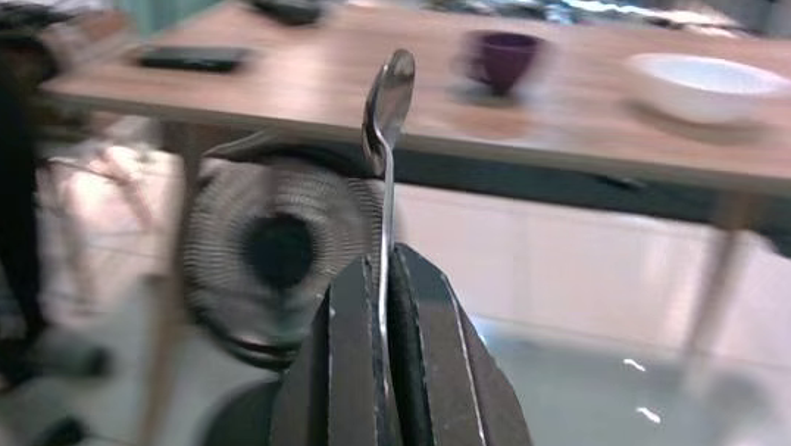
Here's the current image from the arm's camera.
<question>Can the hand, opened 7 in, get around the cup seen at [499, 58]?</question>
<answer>yes</answer>
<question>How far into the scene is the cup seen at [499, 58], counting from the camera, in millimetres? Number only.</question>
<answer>743</answer>
